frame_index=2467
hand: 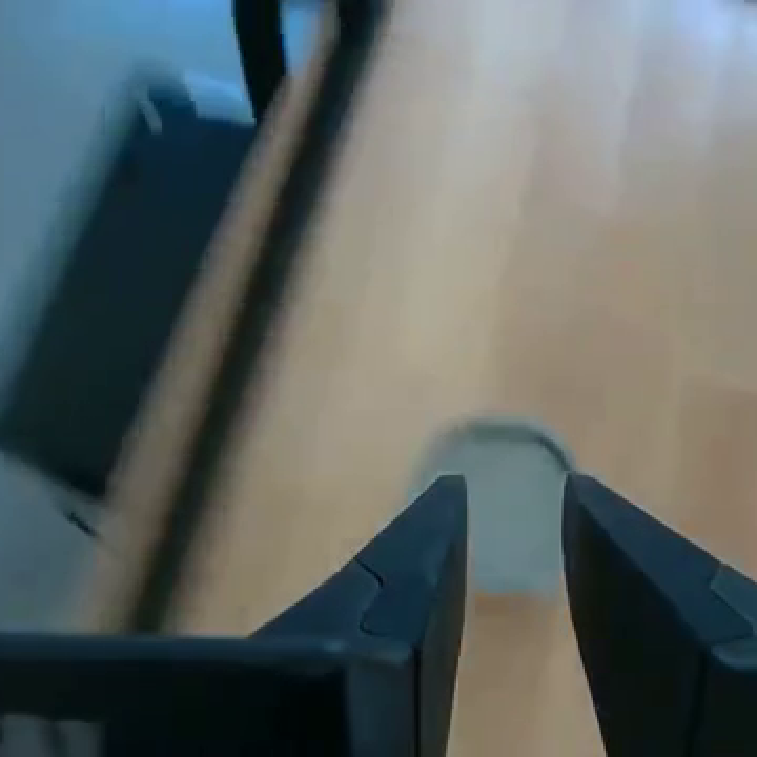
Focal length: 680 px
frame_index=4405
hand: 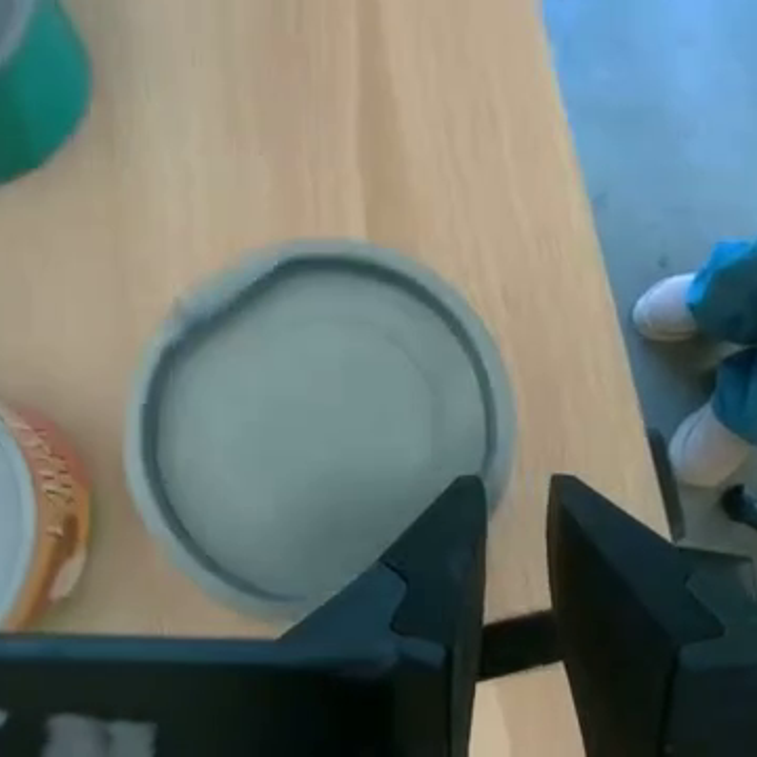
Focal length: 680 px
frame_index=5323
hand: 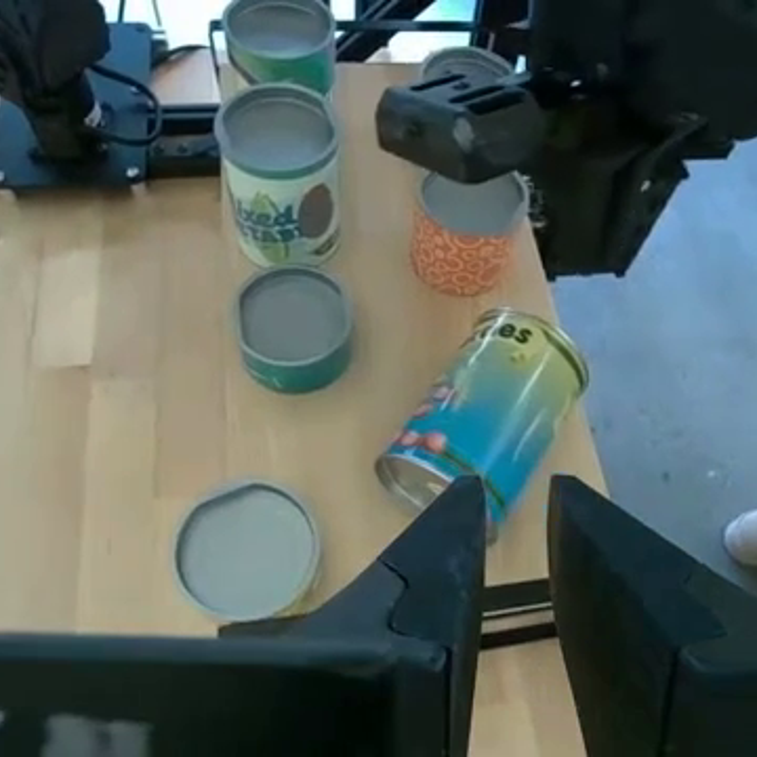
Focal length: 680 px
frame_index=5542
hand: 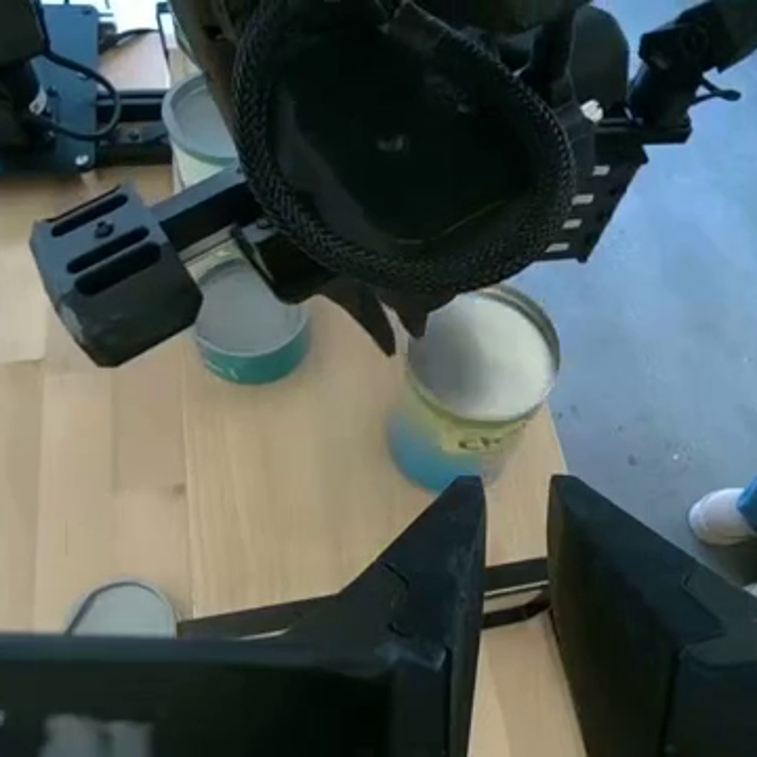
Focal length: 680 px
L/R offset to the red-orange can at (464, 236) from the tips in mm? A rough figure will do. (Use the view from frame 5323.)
2 millimeters to the left
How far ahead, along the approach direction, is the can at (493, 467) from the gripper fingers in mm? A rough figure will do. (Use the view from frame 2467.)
129 millimeters
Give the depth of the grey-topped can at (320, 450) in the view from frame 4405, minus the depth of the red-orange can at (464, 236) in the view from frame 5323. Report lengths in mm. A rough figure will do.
-214 millimeters
